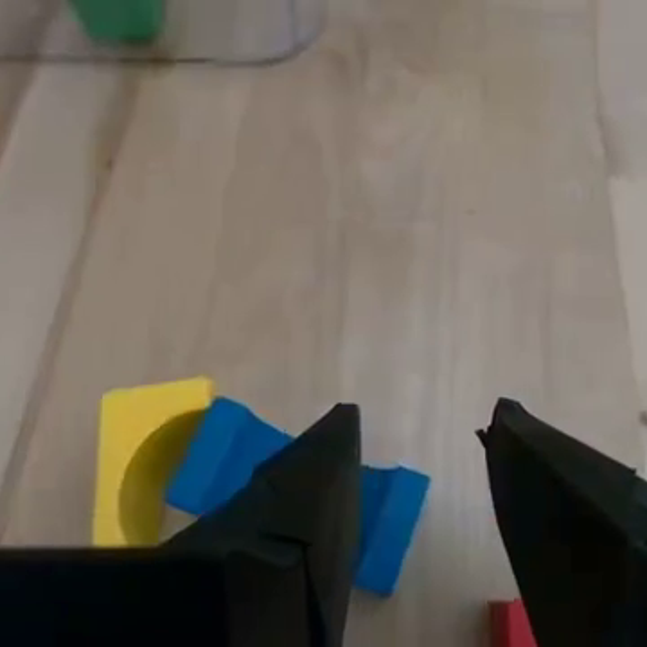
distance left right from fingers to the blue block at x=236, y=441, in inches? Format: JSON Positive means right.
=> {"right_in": -1.8}
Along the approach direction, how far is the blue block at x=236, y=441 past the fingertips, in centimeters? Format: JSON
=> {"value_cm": 3.5}
